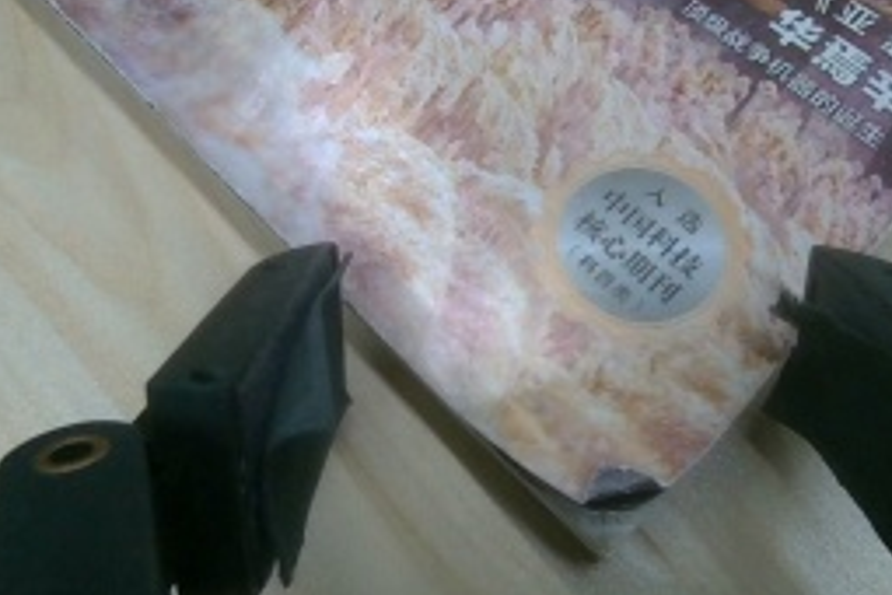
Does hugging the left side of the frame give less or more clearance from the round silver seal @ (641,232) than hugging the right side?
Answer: More
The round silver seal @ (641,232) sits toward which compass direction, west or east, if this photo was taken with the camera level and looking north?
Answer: East
